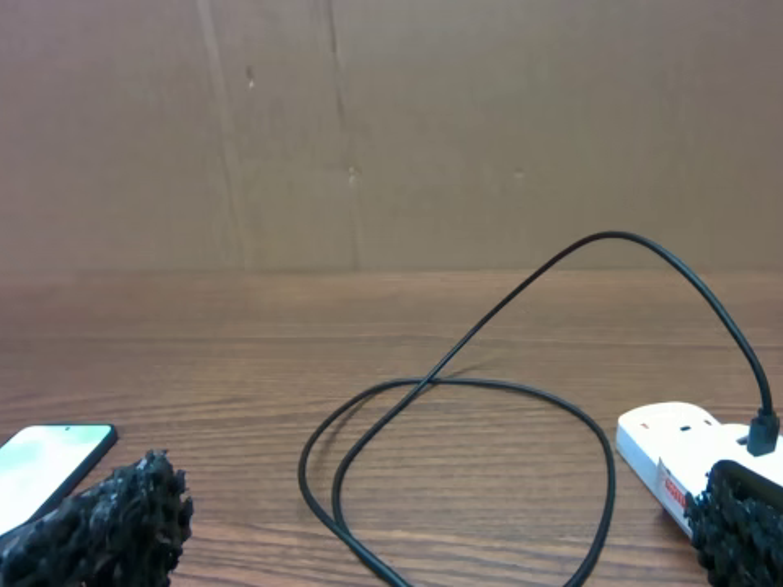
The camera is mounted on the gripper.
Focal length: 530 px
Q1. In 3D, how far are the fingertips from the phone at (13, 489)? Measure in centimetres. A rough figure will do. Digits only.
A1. 38

